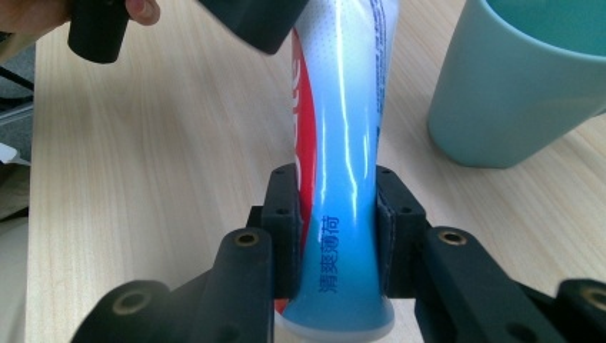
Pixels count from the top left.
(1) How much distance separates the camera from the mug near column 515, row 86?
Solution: approx. 14.3 cm
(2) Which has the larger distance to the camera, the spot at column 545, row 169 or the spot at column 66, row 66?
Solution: the spot at column 66, row 66
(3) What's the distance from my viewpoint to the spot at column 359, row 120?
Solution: approx. 8.5 cm
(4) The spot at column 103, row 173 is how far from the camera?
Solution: approx. 22.0 cm
